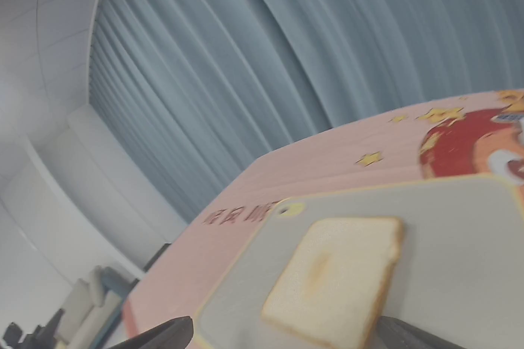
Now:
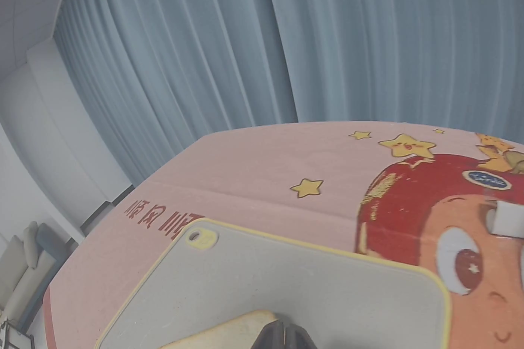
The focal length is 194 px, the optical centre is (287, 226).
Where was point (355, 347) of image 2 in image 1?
[454, 232]
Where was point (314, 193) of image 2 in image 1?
[377, 160]
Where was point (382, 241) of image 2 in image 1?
[444, 170]
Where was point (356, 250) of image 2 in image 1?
[426, 179]
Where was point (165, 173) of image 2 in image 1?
[232, 189]
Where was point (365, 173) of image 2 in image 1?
[413, 138]
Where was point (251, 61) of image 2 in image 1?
[281, 90]
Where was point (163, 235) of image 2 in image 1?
[250, 222]
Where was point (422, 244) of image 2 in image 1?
[476, 164]
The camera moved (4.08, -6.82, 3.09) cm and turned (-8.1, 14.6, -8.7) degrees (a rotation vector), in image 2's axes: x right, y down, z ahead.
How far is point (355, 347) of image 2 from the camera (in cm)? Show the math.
In image 1: (454, 232)
Lens distortion: too large to triangulate
Estimated depth ~ 9.8 cm
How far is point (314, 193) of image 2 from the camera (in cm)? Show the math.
In image 1: (377, 160)
Lens distortion: too large to triangulate
Estimated depth ~ 20.6 cm
